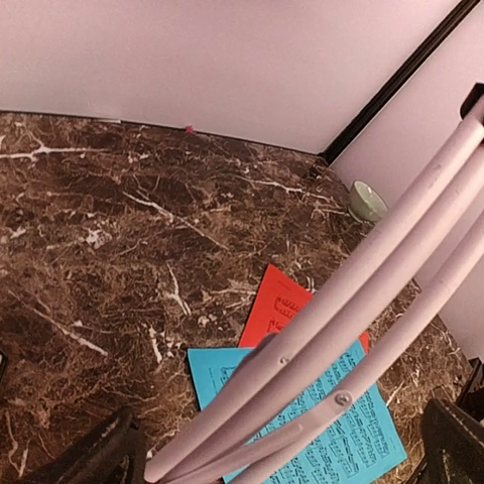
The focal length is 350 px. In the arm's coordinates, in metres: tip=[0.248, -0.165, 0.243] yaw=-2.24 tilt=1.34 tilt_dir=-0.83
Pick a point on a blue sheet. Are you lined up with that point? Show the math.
Blue sheet: at (361, 448)
Where the gripper would land, going straight down: (192, 465)
Offset right in the image: about 0.279 m
Offset up in the image: about 0.087 m
Image right, in the arm's axes = (cos(yaw), sin(yaw)) = (cos(-2.24), sin(-2.24)) = (-0.620, -0.784)
Image up, in the arm's axes = (-sin(yaw), cos(yaw)) = (0.784, -0.620)
Move = offset right * image right + offset up * image up = 0.279 * (-0.620, -0.784) + 0.087 * (0.784, -0.620) = (-0.105, -0.273) m
Target = tip + move = (0.248, -0.165) + (-0.105, -0.273) = (0.143, -0.438) m
Distance to move = sqrt((-0.105)^2 + (-0.273)^2) = 0.292 m
Lined up (within 0.02 m)? 0.292 >= 0.02, so no
